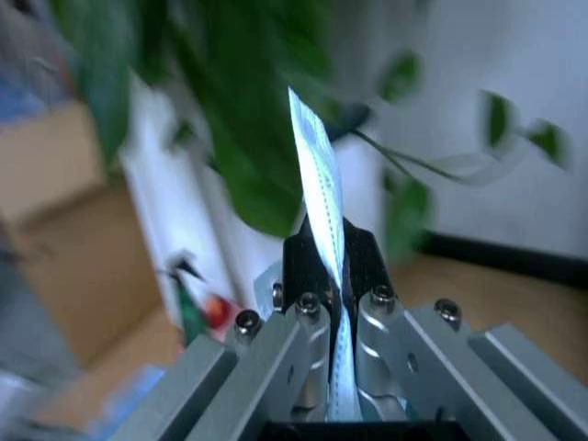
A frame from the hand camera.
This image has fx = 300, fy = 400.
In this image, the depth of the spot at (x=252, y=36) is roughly 33.5 cm.
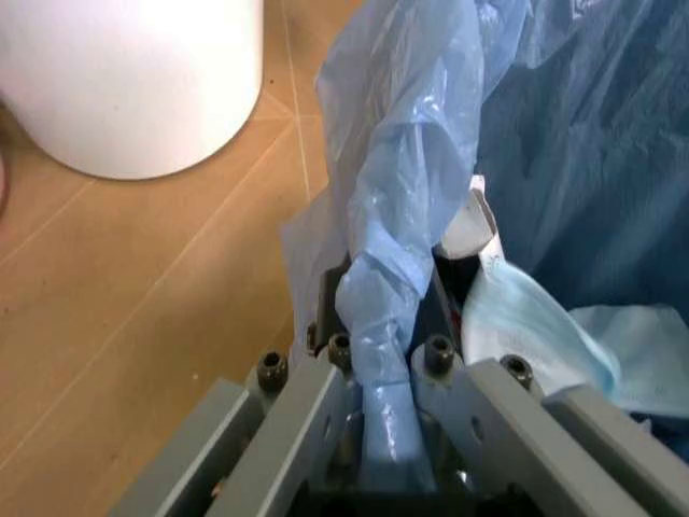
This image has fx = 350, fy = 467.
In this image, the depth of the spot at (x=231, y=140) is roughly 49.2 cm.
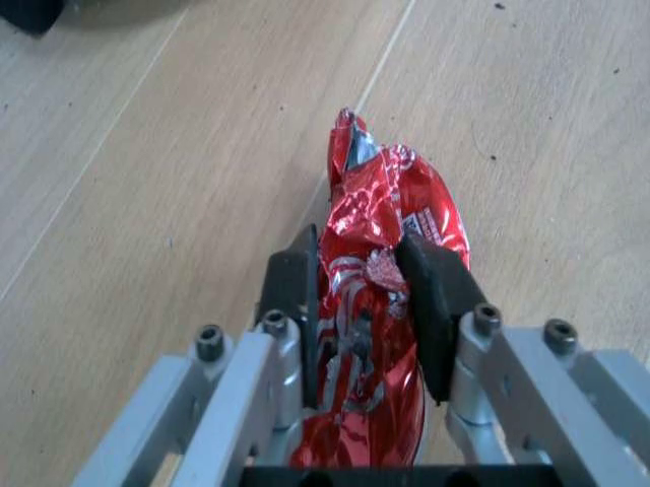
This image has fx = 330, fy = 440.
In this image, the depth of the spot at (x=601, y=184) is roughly 13.3 cm.
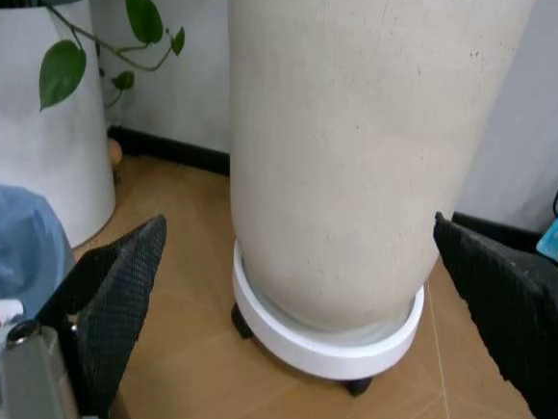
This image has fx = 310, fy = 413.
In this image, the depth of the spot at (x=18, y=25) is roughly 52.7 cm.
